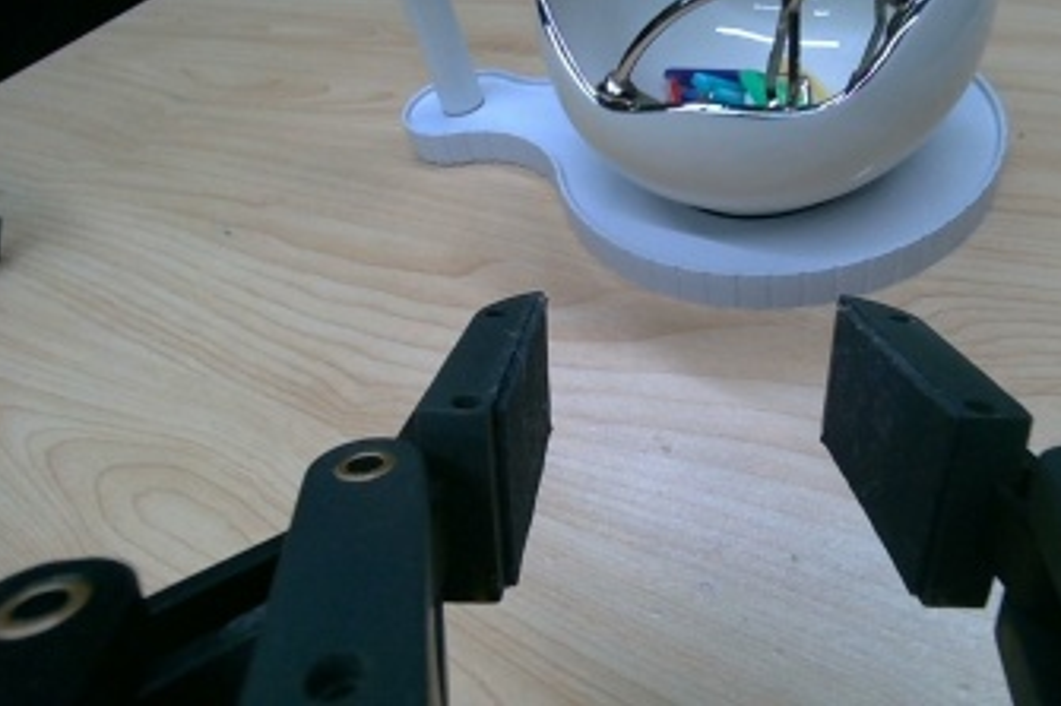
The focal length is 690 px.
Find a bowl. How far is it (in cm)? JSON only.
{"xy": [790, 49], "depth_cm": 17.2}
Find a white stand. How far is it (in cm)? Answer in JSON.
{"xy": [818, 254], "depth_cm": 21.6}
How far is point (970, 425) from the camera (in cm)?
7.1
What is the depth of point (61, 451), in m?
0.237
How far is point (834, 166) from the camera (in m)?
0.187
